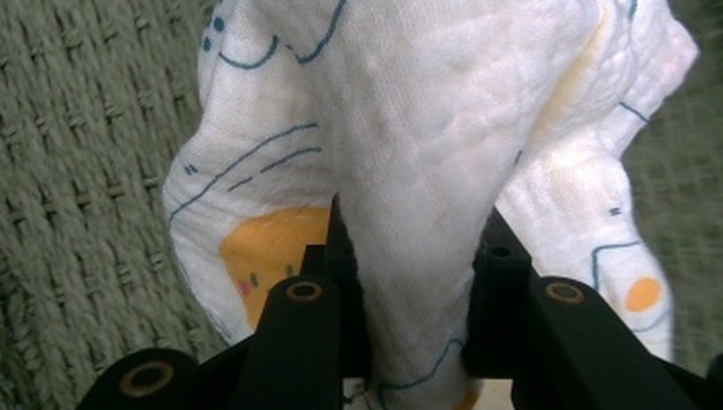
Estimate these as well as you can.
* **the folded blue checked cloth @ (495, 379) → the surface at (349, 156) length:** no folded blue checked cloth in this image
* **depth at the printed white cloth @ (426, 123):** 2.9 inches
